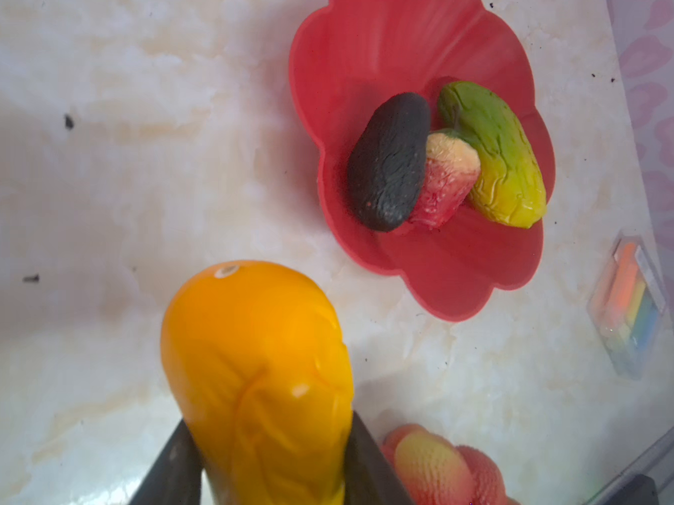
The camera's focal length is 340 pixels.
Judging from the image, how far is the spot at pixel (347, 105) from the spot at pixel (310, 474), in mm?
Just about 248 mm.
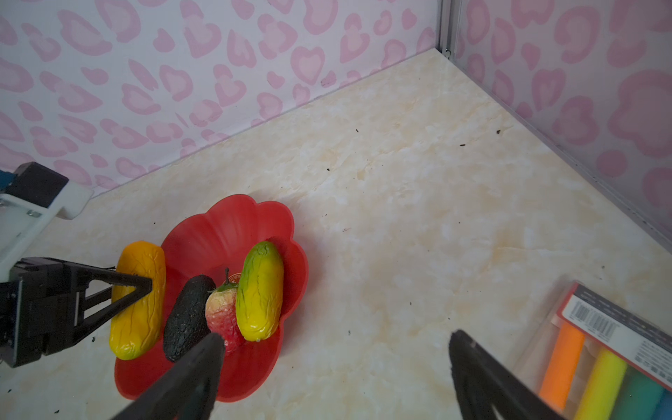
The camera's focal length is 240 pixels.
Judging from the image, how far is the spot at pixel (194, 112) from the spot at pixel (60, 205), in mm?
Just about 378 mm.
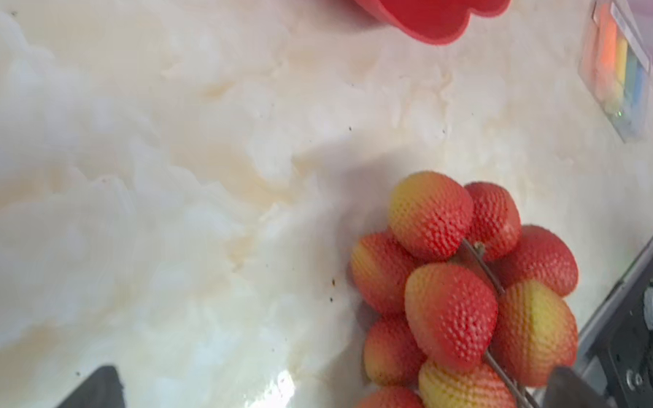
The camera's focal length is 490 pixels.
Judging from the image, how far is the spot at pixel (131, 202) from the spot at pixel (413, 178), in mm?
Just about 124 mm.
